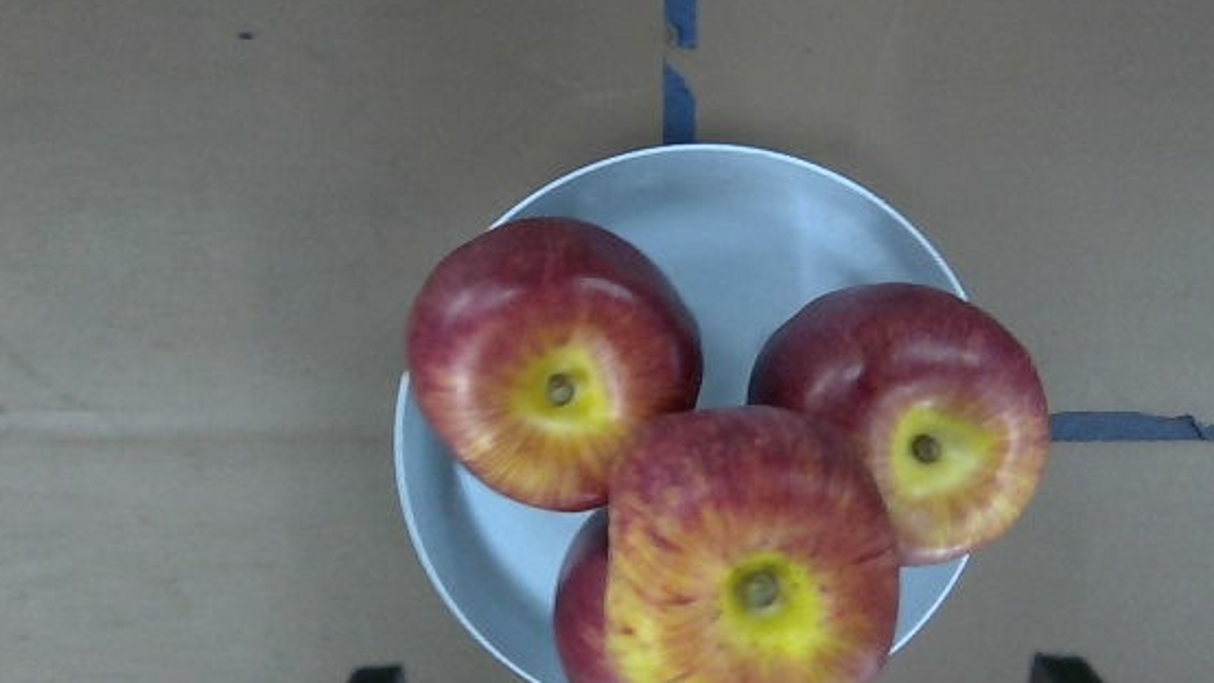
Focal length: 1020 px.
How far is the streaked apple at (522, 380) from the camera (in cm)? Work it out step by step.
Physical size ≈ 6.9 cm
Edges: (453, 455), (641, 253)
Size in the image = √((641 - 453)² + (455 - 253)²) = 276 px
Distance = focal length × physical size / size in the image = 1020 × 6.9 / 276 = 25.5 cm
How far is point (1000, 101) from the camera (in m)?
0.312
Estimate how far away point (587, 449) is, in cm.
25.2
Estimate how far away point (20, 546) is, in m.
0.321
